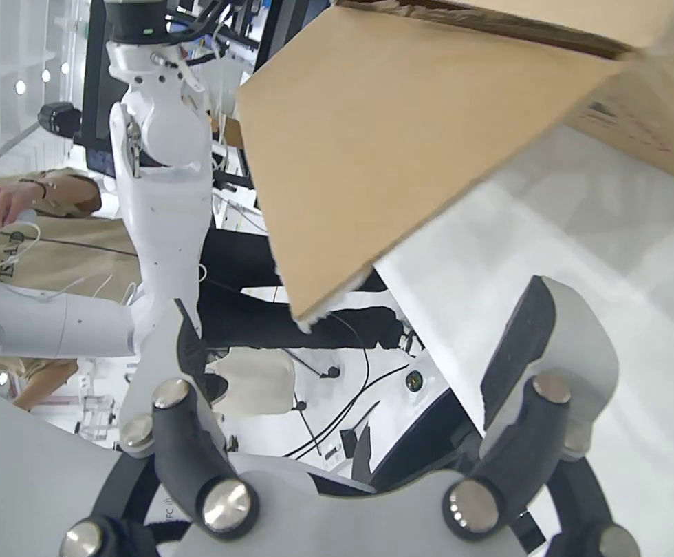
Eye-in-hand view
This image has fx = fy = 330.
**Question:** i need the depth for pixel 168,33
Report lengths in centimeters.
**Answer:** Looks like 35 centimeters.

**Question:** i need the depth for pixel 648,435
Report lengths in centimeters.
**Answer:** Looks like 19 centimeters.

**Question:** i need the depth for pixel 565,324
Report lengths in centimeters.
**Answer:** Looks like 8 centimeters.

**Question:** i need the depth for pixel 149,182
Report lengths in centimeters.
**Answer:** Looks like 44 centimeters.

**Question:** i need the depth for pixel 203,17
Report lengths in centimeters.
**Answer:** Looks like 36 centimeters.

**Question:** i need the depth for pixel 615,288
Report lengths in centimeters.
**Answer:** Looks like 21 centimeters.

